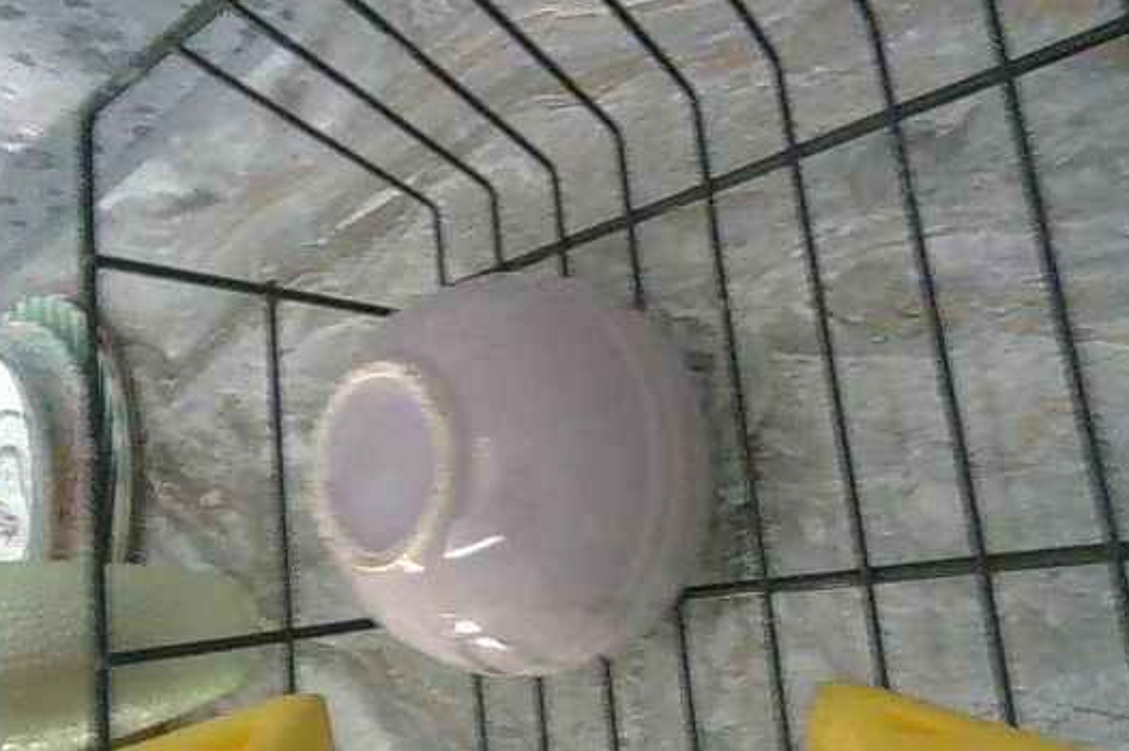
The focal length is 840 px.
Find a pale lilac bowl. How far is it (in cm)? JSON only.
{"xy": [511, 470], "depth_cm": 19.1}
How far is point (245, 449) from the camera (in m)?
0.392
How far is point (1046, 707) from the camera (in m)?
0.192
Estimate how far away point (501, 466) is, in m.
0.191
